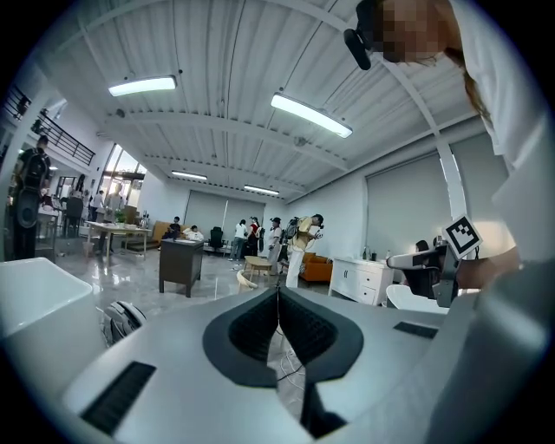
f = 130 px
more remote of the spot at [180, 221] and the spot at [359, 153]	The spot at [180, 221].
depth to the spot at [179, 163]	3.2 m.
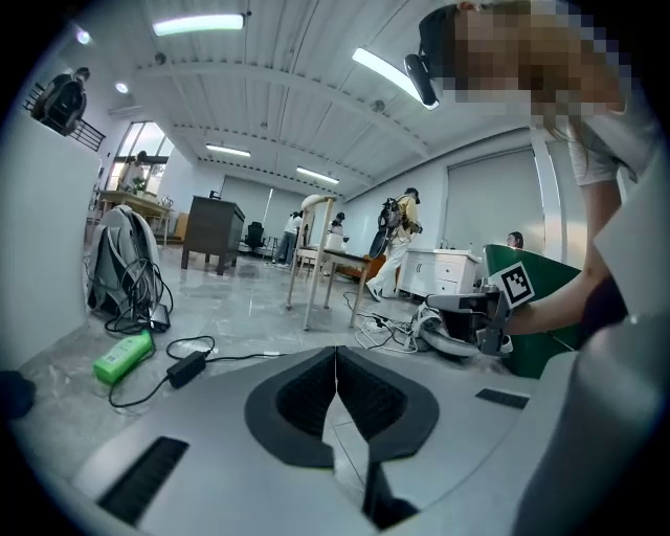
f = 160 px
more remote of the spot at [484, 270] and the spot at [351, 248]	The spot at [351, 248].
depth to the spot at [395, 171]	3.3 m.
